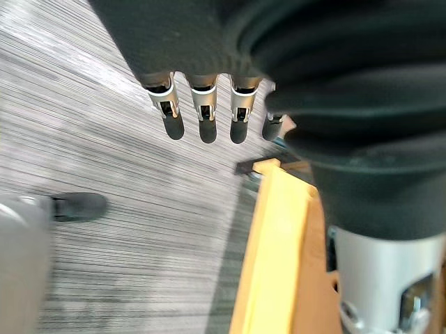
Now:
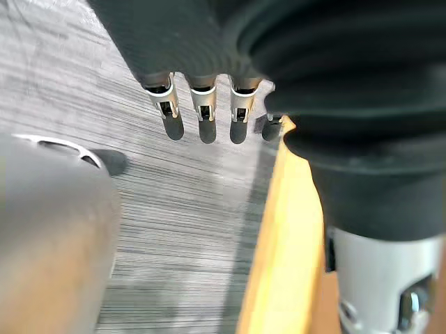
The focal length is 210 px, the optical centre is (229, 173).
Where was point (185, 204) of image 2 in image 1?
[165, 248]
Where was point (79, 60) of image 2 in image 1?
[65, 100]
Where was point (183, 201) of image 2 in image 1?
[163, 244]
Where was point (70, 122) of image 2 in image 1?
[48, 164]
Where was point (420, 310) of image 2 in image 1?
on the gripper
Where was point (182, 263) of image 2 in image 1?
[159, 311]
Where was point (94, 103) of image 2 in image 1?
[77, 144]
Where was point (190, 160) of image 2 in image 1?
[173, 202]
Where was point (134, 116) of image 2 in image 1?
[119, 158]
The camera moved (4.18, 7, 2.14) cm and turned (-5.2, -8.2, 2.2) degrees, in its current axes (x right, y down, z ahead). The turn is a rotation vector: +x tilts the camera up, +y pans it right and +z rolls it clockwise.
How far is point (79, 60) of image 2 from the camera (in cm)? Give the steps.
Match in image 1: (65, 100)
Lens distortion: small
Corrected for the turn = (65, 100) rotated by (5.2, 8.2, -2.2) degrees = (102, 92)
Shift in y = 92 - 60 = 32 px
Pixels from centre = 92 - 173 = -81 px
Depth = (focal length · move down - pixels from centre · move ahead) / shift = (210 · 7 - (-81) · 2.14) / 32 = (1470 - (-173.34)) / 32 = 1643.34 / 32 = 51.4 cm
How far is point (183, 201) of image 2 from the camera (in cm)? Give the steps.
Match in image 1: (163, 244)
Lens distortion: small
Corrected for the turn = (163, 244) rotated by (5.2, 8.2, -2.2) degrees = (198, 223)
Shift in y = 223 - 201 = 22 px
Pixels from centre = 223 - 173 = 50 px
Depth = (focal length · move down - pixels from centre · move ahead) / shift = (210 · 7 - 50 · 2.14) / 22 = (1470 - 107) / 22 = 1363 / 22 = 62.0 cm
